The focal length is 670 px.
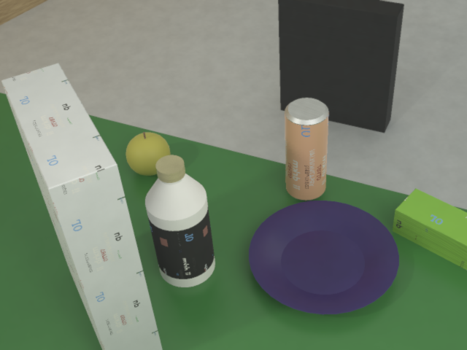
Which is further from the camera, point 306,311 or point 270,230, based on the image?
point 270,230

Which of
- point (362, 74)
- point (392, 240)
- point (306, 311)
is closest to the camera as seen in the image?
point (306, 311)

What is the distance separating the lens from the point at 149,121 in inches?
101.57

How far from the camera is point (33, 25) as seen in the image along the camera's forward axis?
126.12 inches

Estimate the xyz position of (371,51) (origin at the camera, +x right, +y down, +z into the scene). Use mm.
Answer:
(464, -415, 2233)

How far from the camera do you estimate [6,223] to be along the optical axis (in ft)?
2.902

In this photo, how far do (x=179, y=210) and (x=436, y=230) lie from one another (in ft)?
0.994

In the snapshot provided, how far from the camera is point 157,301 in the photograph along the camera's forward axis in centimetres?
77.3

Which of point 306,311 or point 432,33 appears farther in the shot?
point 432,33

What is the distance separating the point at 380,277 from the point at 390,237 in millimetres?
59

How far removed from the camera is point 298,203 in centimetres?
85.0

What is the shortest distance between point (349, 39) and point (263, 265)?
5.249ft

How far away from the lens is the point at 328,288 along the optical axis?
76.6 cm

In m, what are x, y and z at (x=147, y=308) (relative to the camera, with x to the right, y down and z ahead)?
(-0.085, 0.130, 0.652)

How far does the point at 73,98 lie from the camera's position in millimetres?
598

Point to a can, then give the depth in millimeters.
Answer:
[306, 148], 813 millimeters

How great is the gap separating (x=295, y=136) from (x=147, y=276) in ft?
0.809

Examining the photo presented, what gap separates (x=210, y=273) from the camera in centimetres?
79.5

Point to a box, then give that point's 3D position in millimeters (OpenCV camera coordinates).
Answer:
(85, 207), at (-120, 26, 540)
